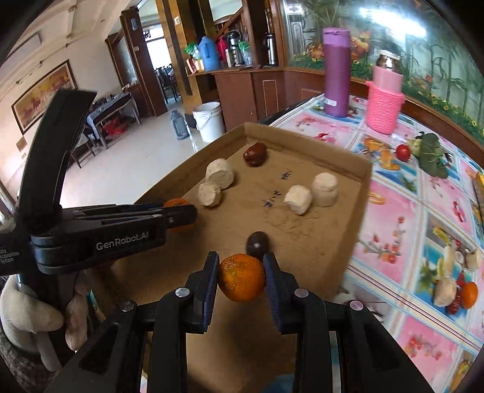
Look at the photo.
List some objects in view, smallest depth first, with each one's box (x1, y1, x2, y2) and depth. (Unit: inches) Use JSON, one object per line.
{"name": "cardboard box", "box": [111, 123, 372, 393], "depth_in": 4.5}
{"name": "dark brown egg", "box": [246, 231, 270, 261], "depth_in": 5.9}
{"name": "beige cylindrical piece", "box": [312, 173, 339, 207], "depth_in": 6.8}
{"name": "beige cylindrical piece", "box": [283, 185, 313, 215], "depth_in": 6.9}
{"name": "beige cylindrical piece", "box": [198, 183, 221, 207], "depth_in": 7.9}
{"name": "beige cylindrical piece", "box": [205, 158, 234, 190], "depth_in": 8.3}
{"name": "dark brown egg", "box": [243, 142, 267, 167], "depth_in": 9.4}
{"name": "white bucket", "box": [193, 102, 225, 143], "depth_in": 64.8}

